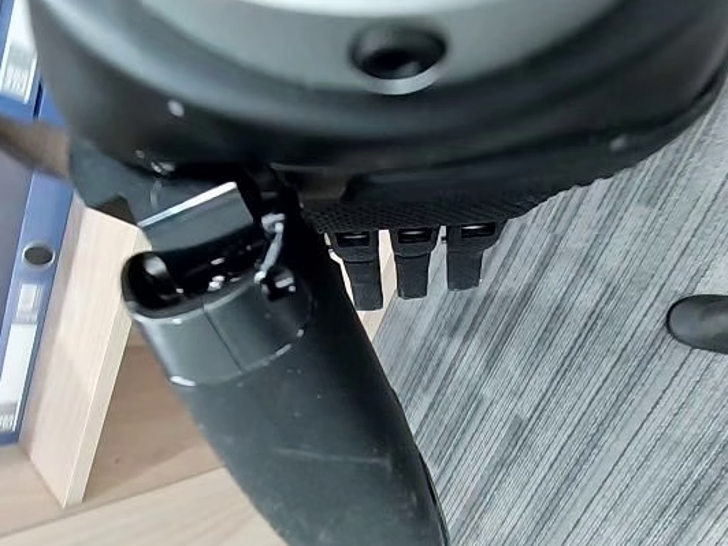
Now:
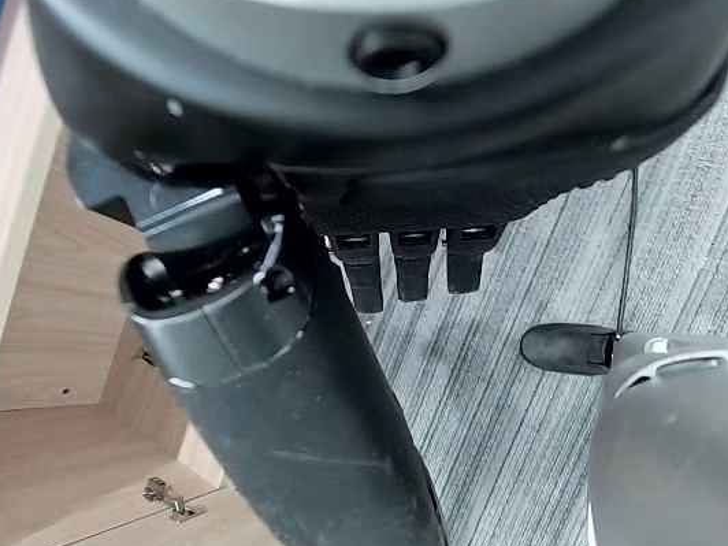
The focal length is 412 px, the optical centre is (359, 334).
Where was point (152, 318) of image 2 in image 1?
on the gripper
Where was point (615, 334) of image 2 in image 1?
out of view
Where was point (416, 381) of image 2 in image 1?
[530, 347]
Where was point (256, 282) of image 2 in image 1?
moved
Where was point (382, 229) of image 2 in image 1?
on the gripper
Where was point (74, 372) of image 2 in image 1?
hidden
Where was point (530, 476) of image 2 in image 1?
[659, 463]
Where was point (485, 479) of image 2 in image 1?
[603, 460]
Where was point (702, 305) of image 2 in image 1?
out of view
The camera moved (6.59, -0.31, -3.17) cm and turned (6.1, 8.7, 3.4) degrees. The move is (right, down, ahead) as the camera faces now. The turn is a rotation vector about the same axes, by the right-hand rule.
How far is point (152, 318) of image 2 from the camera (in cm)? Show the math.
In image 1: it moves with the camera, so can't triangulate
Estimated depth ≈ 5.6 cm
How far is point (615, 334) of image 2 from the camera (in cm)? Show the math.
In image 1: out of view, so can't triangulate
Estimated depth ≈ 52.4 cm
